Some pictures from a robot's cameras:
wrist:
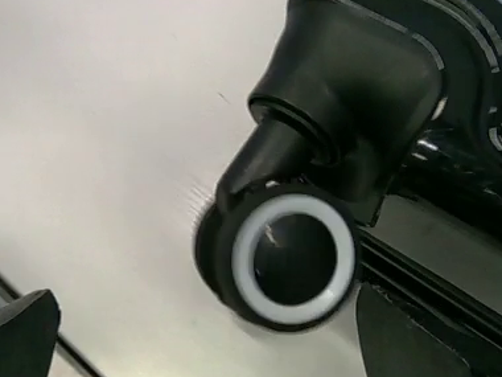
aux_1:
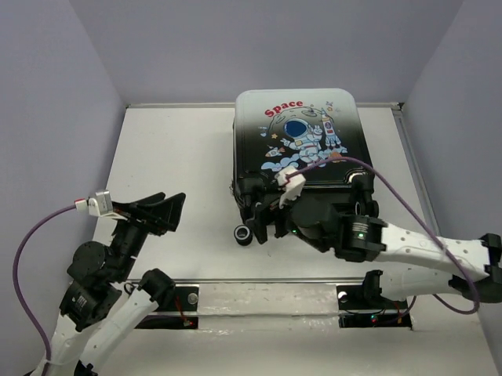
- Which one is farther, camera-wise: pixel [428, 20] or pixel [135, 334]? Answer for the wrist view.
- It would be pixel [135, 334].
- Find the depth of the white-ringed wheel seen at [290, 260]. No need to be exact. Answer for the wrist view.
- The depth is 18 cm.
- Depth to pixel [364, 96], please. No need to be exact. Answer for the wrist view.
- The camera is 19 cm from pixel [364, 96].
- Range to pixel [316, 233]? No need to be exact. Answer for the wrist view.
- I'd estimate 18 cm.
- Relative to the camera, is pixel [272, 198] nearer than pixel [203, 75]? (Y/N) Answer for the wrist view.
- Y
